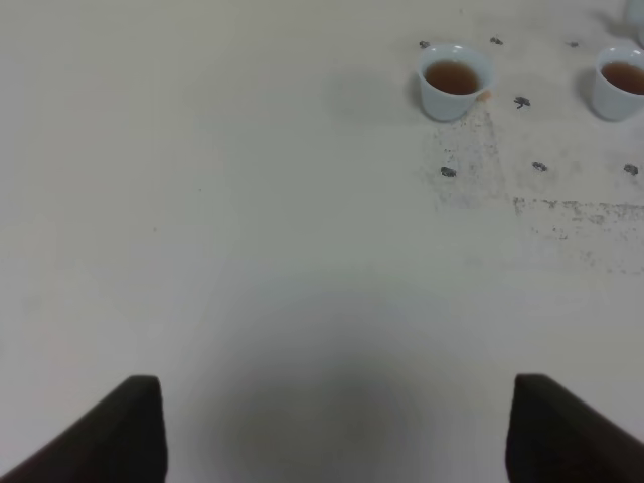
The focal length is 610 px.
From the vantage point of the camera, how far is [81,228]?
0.401 meters

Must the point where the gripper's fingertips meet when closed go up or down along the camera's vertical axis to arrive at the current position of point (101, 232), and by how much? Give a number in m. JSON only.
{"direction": "up", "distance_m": 0.038}

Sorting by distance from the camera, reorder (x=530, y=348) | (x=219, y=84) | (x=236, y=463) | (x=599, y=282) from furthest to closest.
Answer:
(x=219, y=84) → (x=599, y=282) → (x=530, y=348) → (x=236, y=463)

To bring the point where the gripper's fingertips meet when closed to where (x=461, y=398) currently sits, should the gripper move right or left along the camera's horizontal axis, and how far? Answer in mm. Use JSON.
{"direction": "right", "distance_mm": 73}

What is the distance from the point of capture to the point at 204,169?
43.8cm

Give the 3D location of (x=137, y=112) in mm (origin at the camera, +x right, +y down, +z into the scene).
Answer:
(-144, -101, 467)

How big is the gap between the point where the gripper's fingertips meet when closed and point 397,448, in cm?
22.4

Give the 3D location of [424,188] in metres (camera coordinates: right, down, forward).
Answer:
(0.070, -0.041, 0.440)

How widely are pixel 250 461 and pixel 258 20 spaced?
37.9cm

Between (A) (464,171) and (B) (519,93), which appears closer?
(A) (464,171)

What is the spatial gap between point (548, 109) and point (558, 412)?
440 mm

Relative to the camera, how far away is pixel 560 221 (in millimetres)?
430

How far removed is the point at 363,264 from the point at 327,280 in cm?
2.7

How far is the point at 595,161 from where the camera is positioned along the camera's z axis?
1.524 ft

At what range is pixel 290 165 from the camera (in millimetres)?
445

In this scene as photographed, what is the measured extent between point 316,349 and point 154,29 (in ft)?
1.067

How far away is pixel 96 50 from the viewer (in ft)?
1.652

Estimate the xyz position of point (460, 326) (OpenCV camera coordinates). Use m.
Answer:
(0.082, 0.050, 0.377)

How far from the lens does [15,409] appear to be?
1.081 feet

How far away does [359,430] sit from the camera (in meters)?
0.335

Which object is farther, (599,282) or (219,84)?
(219,84)

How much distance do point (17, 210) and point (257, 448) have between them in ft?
0.743

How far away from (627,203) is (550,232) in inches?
2.67

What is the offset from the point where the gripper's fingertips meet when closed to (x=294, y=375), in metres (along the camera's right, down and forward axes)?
(-0.022, 0.045, 0.227)

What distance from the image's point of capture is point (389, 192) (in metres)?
0.436

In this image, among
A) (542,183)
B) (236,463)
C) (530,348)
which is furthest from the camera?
(542,183)

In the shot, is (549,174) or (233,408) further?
(549,174)
